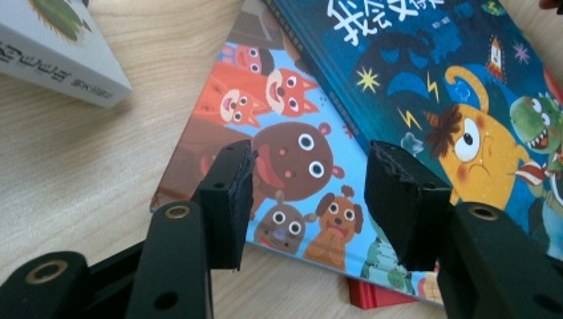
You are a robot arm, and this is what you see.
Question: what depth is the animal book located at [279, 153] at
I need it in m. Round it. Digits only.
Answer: 0.15

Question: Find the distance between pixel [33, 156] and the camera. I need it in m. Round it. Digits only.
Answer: 0.13

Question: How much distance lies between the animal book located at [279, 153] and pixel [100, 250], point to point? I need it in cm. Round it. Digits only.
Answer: 9

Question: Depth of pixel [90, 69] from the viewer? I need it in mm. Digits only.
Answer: 111

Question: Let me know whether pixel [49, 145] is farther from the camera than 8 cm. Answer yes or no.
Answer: Yes.

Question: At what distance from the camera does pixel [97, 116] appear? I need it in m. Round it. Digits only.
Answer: 0.14

